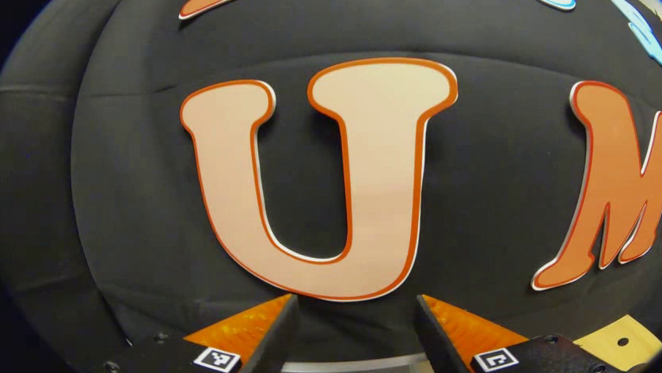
In camera coordinates, the spot at pixel (233, 225) has a depth of 12.8 in.
Between the spot at pixel (300, 226) and the spot at pixel (381, 137), the one more in the foreground is the spot at pixel (381, 137).
Measured from the camera, the spot at pixel (224, 102) is 11.2 in away.
Between the spot at pixel (310, 307) and the spot at pixel (454, 230), the nearer to the camera turns out to be the spot at pixel (454, 230).
The real-world distance between the spot at pixel (310, 307) and the spot at pixel (381, 137) is approximately 11.2 in.
From where the picture was taken, the spot at pixel (500, 83) is about 7.8 in away.
